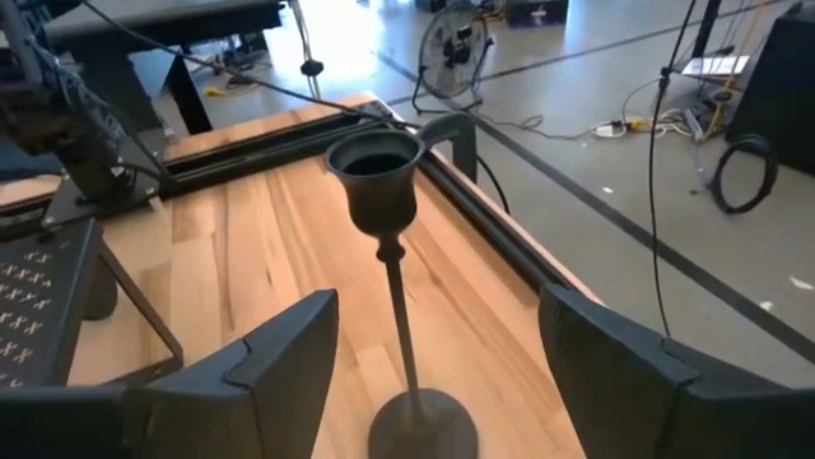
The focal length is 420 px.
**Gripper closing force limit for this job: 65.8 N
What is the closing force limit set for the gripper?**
65.8 N

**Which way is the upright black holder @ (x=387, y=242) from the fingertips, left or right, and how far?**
Left 0.7 inches.

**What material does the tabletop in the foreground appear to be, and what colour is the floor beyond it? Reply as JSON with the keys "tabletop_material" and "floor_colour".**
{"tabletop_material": "wood", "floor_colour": "grey"}

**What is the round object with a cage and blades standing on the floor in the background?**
It is a floor fan.

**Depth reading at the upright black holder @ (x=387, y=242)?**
6.1 inches.

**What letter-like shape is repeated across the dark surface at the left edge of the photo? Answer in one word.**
X

